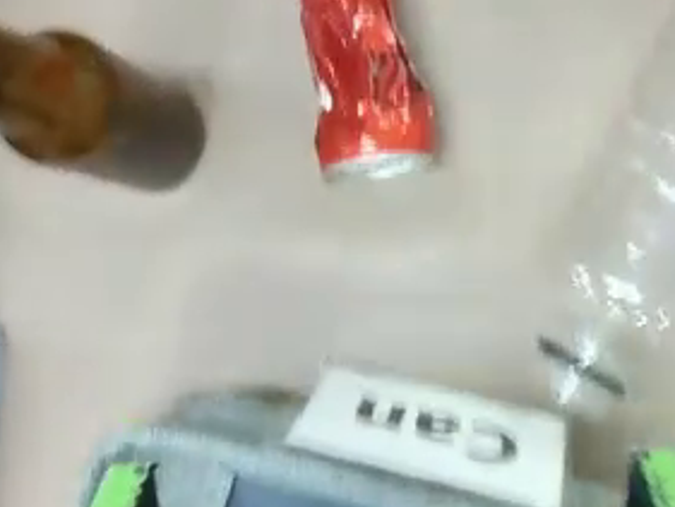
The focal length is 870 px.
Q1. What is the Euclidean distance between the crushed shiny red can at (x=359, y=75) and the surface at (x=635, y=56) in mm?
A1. 130 mm or so.

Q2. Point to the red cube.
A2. This photo doesn't show any red cube.

